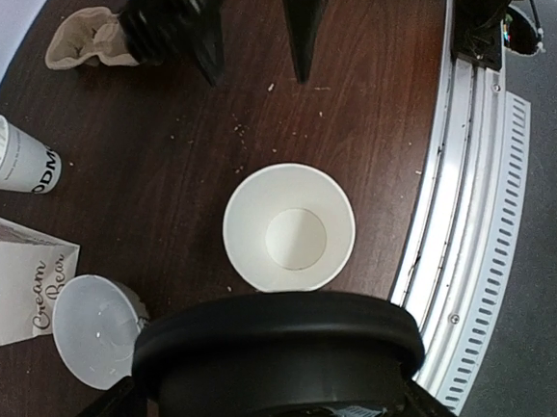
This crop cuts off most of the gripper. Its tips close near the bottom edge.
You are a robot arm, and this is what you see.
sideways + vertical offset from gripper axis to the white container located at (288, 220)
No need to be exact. 0.02 m right; 0.03 m down
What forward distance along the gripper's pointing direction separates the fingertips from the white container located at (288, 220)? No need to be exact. about 0.23 m
